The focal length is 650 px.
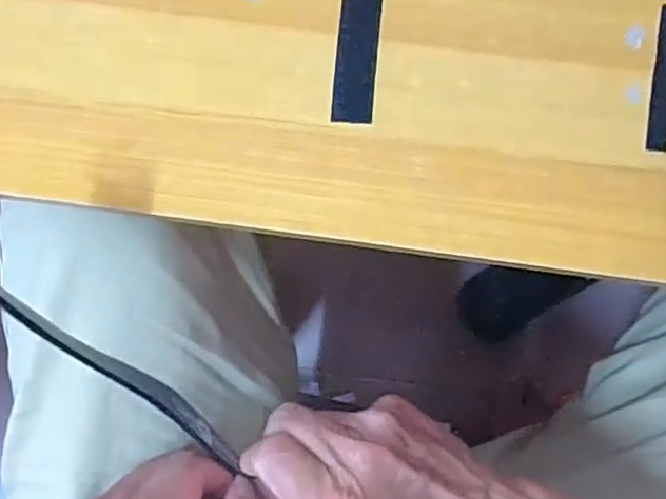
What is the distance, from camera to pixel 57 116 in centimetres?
30.9

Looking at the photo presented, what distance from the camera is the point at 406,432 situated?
293 mm

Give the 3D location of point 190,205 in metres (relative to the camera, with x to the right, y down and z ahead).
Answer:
(-0.068, -0.021, 0.304)

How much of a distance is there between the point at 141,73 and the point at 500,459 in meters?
0.354

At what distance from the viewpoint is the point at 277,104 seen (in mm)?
313

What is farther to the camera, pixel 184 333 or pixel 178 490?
pixel 184 333

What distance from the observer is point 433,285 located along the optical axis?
0.809 meters

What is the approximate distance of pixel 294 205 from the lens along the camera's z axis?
0.306m

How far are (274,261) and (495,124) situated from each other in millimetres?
507

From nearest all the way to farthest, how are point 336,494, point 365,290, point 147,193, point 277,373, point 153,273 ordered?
point 336,494 < point 147,193 < point 153,273 < point 277,373 < point 365,290

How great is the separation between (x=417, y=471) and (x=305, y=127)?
0.165 metres

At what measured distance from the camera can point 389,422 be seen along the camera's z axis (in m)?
0.292

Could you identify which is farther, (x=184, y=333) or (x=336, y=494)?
(x=184, y=333)

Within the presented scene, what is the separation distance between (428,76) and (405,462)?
17.9cm

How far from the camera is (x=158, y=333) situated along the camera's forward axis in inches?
13.23

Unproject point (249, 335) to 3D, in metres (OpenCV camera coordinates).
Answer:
(-0.051, 0.052, 0.391)

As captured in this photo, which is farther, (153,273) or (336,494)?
(153,273)

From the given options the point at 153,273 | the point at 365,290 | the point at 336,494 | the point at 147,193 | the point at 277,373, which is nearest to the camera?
the point at 336,494

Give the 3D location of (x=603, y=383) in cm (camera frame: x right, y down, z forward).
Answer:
(18.5, 9.2, 44.8)

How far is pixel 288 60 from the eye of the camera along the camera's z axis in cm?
31.5

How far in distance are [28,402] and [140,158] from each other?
138mm

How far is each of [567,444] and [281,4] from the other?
0.332 m

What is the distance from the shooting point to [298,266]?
80.3 cm
